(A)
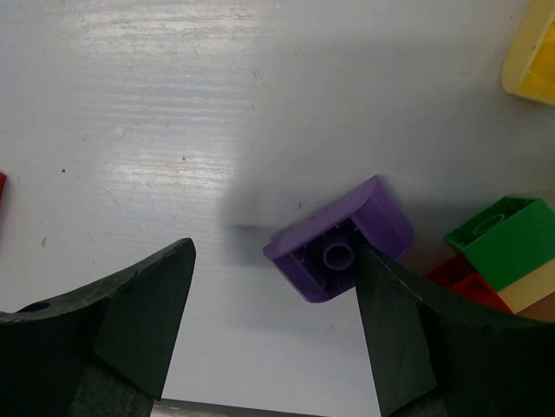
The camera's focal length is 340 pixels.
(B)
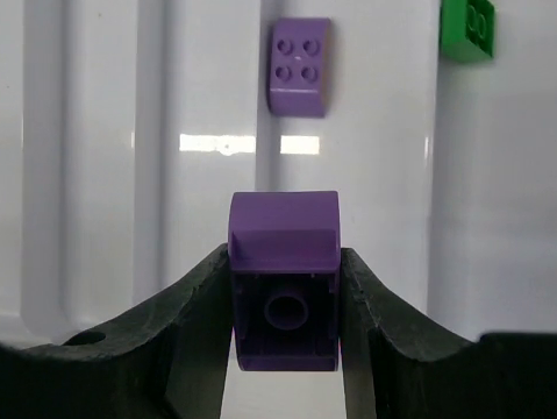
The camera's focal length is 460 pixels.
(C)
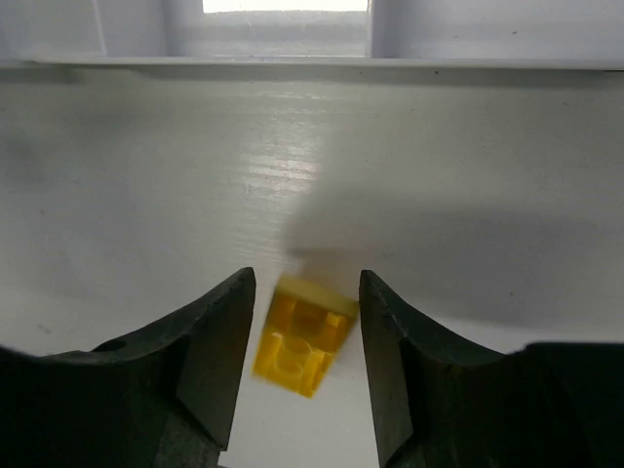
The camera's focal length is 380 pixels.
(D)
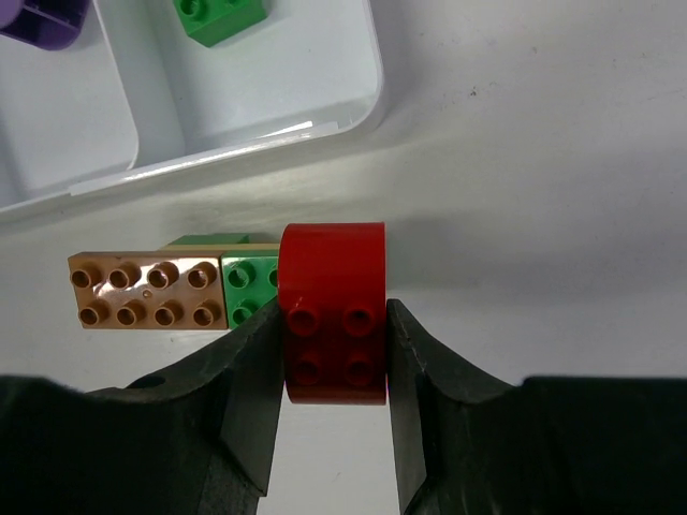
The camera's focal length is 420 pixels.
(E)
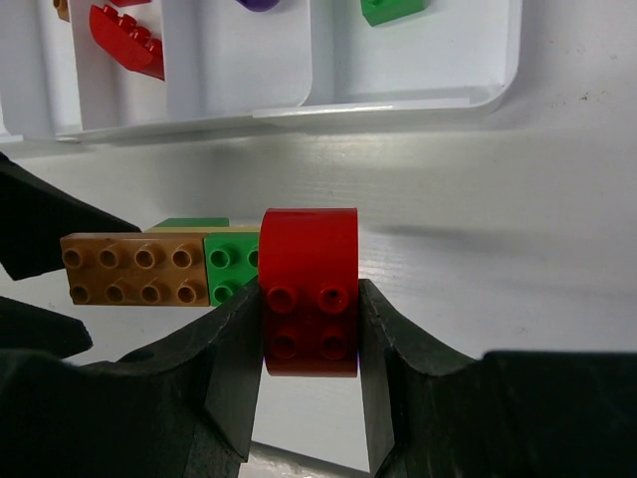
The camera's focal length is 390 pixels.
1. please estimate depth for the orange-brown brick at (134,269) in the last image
16.6 cm
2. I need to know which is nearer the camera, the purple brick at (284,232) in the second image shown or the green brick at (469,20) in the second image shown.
the purple brick
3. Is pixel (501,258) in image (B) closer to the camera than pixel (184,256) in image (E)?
no
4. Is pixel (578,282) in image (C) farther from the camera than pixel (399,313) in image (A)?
yes
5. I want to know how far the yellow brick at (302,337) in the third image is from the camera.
16.9 cm
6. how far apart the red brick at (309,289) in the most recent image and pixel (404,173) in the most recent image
13.2 cm
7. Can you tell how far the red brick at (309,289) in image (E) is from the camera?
13.1 cm
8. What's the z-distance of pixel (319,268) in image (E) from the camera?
12.9 cm
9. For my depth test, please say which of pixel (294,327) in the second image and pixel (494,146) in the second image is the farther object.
pixel (494,146) in the second image
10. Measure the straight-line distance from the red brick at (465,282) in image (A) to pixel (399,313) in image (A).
5.4 cm
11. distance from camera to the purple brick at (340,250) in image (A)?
15.3 cm
